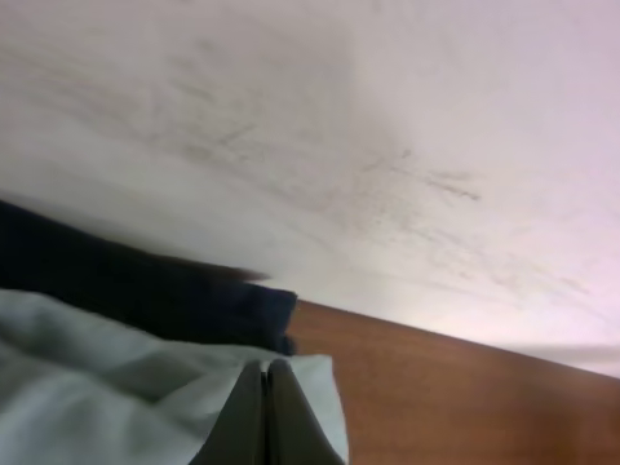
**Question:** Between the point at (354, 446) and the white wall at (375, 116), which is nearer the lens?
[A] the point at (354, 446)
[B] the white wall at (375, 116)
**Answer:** [B]

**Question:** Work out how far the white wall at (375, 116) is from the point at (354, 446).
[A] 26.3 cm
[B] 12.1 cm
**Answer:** [A]

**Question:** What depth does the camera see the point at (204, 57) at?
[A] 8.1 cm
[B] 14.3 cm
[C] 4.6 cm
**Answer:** [B]

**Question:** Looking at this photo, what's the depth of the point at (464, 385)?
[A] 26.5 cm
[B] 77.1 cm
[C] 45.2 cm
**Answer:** [C]

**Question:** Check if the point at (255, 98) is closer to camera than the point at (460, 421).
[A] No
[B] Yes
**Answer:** [B]

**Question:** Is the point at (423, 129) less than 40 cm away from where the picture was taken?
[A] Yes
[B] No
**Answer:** [A]

